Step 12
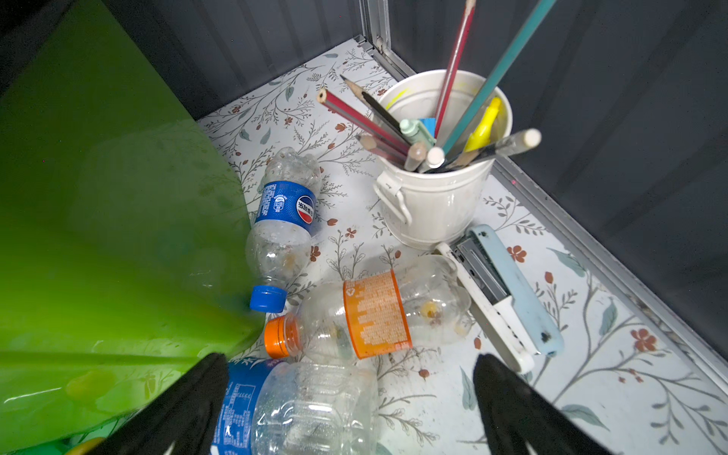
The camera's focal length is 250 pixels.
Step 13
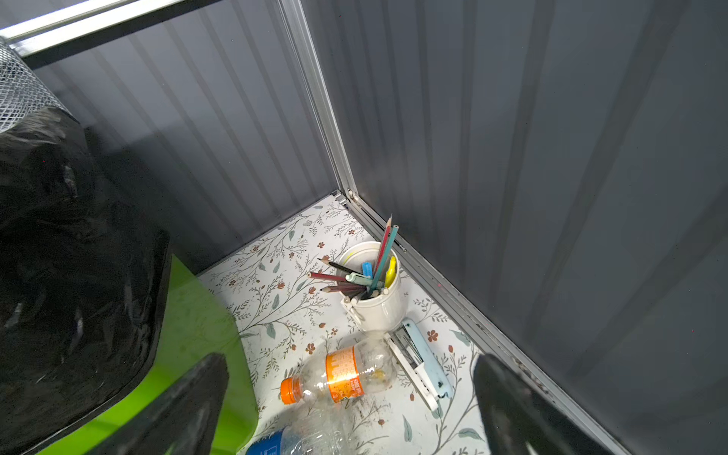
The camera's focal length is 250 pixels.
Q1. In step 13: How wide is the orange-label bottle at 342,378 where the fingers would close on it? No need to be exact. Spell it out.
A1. Four centimetres

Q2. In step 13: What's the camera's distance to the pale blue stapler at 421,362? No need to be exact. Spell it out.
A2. Thirty-four centimetres

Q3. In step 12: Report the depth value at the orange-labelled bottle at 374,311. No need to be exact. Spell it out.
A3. Eighteen centimetres

